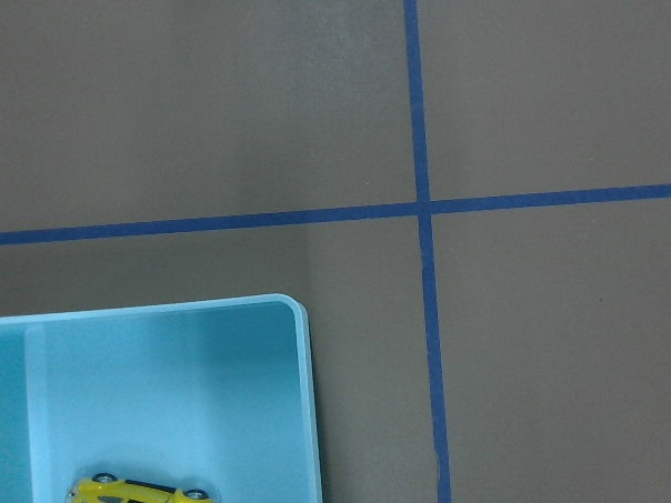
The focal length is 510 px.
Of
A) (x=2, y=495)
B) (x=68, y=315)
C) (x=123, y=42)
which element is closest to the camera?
(x=68, y=315)

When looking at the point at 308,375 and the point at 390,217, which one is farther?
the point at 390,217

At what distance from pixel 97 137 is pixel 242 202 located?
0.435 ft

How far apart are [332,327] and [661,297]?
25.4 cm

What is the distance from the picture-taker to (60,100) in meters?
0.422

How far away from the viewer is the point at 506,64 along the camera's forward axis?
0.406m

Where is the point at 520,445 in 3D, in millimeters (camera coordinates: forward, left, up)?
(391, -141, -148)

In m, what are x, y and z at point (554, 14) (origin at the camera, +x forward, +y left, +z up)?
(0.406, -0.175, 0.189)

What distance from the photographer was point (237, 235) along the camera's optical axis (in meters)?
0.410

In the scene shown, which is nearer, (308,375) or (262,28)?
(308,375)

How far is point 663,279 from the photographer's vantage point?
393 mm

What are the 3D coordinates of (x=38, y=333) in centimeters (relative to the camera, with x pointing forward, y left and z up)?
(40.9, 23.7, -6.6)

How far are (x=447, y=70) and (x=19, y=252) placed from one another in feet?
1.234

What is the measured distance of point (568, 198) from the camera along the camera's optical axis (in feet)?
1.309

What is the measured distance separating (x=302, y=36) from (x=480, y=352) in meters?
0.289

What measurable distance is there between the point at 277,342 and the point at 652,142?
1.092ft

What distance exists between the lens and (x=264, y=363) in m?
0.402

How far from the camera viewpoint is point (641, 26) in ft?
1.322

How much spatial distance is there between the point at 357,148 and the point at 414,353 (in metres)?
0.168

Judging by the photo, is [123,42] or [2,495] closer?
[2,495]

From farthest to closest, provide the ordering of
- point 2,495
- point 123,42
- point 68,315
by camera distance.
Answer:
1. point 123,42
2. point 2,495
3. point 68,315

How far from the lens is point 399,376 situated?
1.306ft

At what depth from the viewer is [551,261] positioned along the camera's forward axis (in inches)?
15.64
